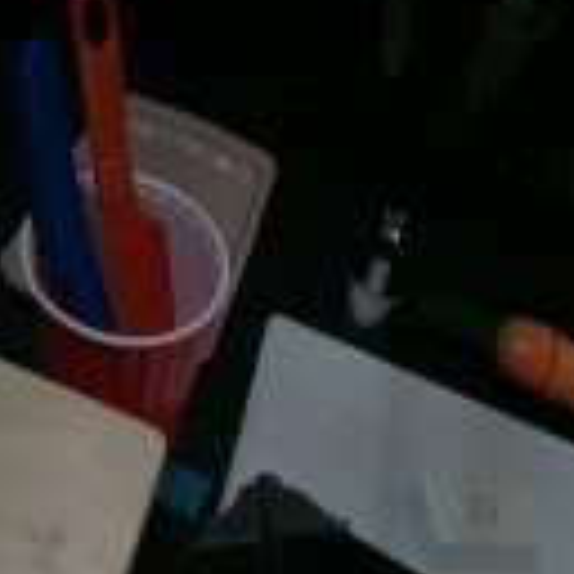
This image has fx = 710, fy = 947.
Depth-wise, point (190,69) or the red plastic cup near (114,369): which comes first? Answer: The red plastic cup near (114,369)
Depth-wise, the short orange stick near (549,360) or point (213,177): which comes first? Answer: The short orange stick near (549,360)
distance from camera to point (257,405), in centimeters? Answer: About 42.6 centimeters
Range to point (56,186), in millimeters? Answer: About 352 millimeters
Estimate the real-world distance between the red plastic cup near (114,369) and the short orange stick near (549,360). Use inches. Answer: About 11.5 inches
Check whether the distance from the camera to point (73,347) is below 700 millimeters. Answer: Yes
